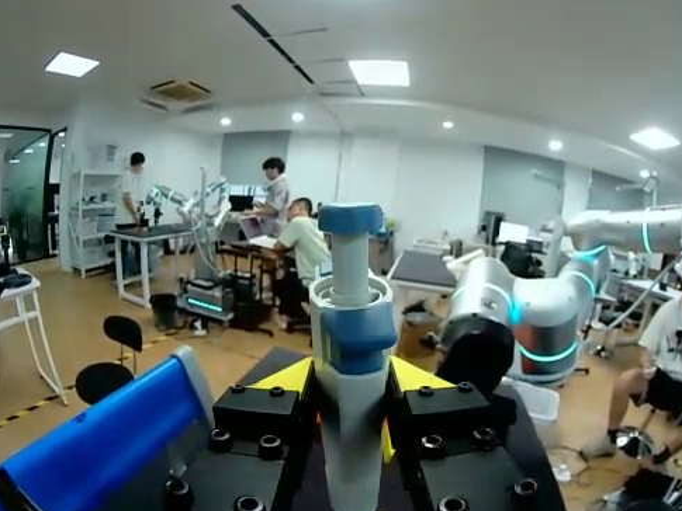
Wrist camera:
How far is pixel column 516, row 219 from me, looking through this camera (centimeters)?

I'd estimate 475.7 cm.

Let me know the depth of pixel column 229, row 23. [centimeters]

I'd say 176.3 cm.

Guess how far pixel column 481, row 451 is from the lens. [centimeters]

That's 6.5 cm.

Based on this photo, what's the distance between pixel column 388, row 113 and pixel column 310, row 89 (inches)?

Around 45.9 in, point to point.

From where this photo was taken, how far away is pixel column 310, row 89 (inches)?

Roughly 135.8 in from the viewpoint.

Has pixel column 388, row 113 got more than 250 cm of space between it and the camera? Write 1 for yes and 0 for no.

1

